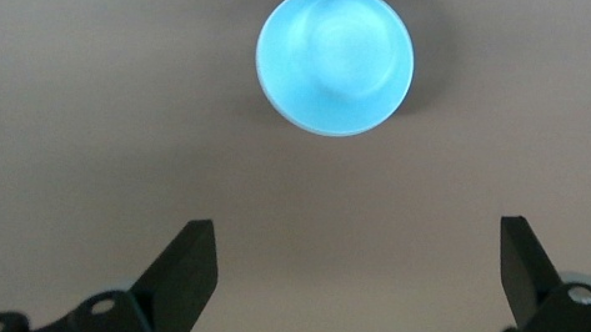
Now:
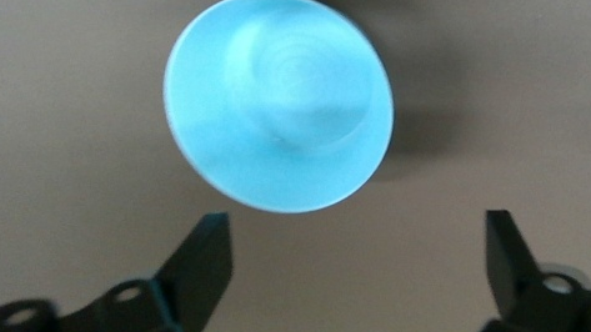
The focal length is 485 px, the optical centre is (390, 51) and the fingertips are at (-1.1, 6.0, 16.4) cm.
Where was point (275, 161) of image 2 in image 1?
[325, 104]
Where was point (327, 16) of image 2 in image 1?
out of view
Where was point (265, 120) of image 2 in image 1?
[316, 77]
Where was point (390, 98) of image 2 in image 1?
[412, 55]
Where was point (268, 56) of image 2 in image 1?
[317, 32]
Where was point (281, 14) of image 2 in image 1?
[327, 1]
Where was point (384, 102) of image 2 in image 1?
[407, 58]
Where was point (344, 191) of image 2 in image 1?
[376, 120]
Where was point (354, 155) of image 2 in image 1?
[383, 96]
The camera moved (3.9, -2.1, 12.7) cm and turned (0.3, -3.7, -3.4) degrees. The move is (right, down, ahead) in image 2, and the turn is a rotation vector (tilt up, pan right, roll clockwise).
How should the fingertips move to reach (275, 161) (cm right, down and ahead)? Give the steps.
Match in image 1: (325, 104)
Lens distortion: small
Without the rotation = (325, 104) rotated by (-0.3, 3.7, 3.4) degrees = (354, 103)
Parallax in x = 354 - 275 = 79 px
Pixels from centre = 354 - 390 = -36 px
Depth = (focal length × move right - pixels from centre × move ahead) / parallax = (485 × 3.9 - (-36) × 12.7) / 79 = (1891.5 - (-457.2)) / 79 = 2348.7 / 79 = 29.7 cm
Right of the camera = (x - centre x) × depth / focal length = (275 - 390) × 29.7 / 485 = -7.0 cm
Down from the camera = (y - centre y) × depth / focal length = (161 - 51) × 29.7 / 485 = 6.7 cm
From the fingertips = (right, down, depth) - fingertips = (-7.0, 6.7, 29.7) - (-1.1, 6.0, 16.4) = (-5.9, 0.7, 13.3) cm
Between the fingers? no
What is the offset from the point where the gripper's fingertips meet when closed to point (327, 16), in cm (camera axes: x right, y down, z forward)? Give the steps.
Match in image 1: out of view, so can't triangulate
Estimated depth ≈ 27.6 cm
Right of the camera = (x - centre x) × depth / focal length = (327 - 390) × 27.6 / 485 = -3.6 cm
Down from the camera = (y - centre y) × depth / focal length = (16 - 51) × 27.6 / 485 = -2.0 cm
From the fingertips = (right, down, depth) - fingertips = (-3.6, -2.0, 27.6) - (-1.1, 6.0, 16.4) = (-2.5, -8.0, 11.2) cm
Between the fingers? no
